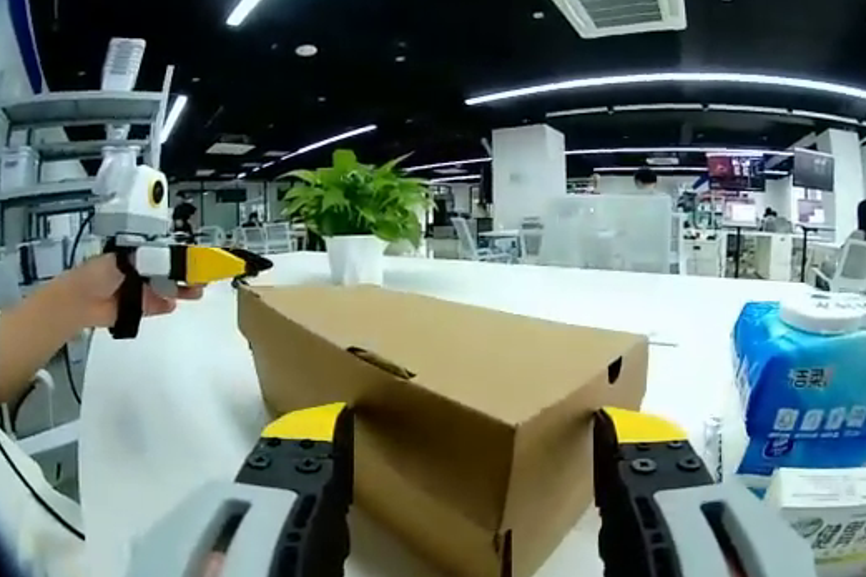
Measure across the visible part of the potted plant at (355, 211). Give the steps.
Actual size ≈ 25.3 cm
Opposite edges: (321, 237), (406, 176)
Size in pixels = √((406 − 321)² + (237 − 176)²) = 105 px
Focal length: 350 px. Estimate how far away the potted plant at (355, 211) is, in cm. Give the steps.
Distance from the camera = focal length × actual size / size in pixels = 350 × 25.3 / 105 = 84.3 cm
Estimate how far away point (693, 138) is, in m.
4.68
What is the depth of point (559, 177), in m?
5.10
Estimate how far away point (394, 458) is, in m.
0.12
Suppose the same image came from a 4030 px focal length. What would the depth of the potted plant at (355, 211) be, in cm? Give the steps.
Distance from the camera = focal length × actual size / size in pixels = 4030 × 25.3 / 105 = 971.0 cm
